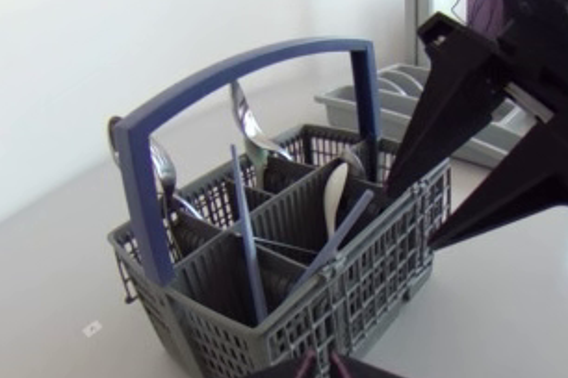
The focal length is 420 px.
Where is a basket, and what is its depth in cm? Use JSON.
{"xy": [331, 312], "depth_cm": 23.0}
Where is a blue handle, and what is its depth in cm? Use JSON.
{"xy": [212, 78], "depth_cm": 19.4}
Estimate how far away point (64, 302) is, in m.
0.388
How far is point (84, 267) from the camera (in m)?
0.434
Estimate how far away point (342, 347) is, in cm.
25.5
